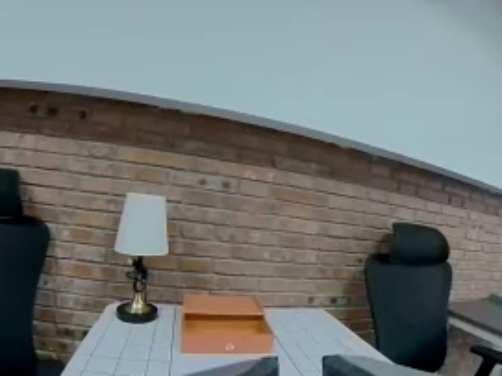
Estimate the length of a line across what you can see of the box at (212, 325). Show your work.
Actual size ≈ 25.4 cm
Edge pixels: (182, 325), (267, 325)
Size in pixels = 267 − 182 = 85 px
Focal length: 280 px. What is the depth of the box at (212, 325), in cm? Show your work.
Distance = focal length × actual size ÷ size in pixels = 280 × 25.4 ÷ 85 = 83.7 cm
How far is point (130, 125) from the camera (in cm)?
86.0
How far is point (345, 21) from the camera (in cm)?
96.2
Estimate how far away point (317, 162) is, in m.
1.112
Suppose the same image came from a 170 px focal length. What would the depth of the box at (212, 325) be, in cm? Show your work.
Distance = focal length × actual size ÷ size in pixels = 170 × 25.4 ÷ 85 = 50.8 cm
